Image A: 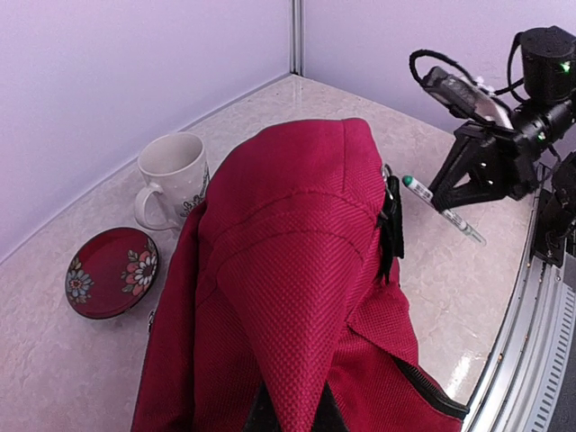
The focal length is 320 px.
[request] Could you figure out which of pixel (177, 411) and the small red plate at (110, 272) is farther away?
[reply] The small red plate at (110, 272)
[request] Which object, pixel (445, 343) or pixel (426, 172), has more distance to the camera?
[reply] Pixel (426, 172)
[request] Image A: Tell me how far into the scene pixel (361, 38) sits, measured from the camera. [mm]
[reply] About 725 millimeters
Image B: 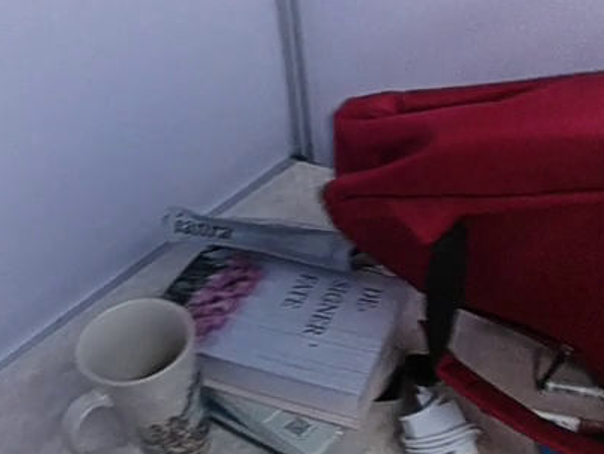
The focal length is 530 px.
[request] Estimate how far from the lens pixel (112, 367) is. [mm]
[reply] About 399 millimeters
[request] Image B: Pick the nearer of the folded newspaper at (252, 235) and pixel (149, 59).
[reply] The folded newspaper at (252, 235)
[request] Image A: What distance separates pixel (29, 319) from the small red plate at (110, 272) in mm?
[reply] About 170 millimeters
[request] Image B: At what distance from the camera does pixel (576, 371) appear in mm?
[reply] About 480 millimeters
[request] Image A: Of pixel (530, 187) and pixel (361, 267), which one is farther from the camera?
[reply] Pixel (530, 187)
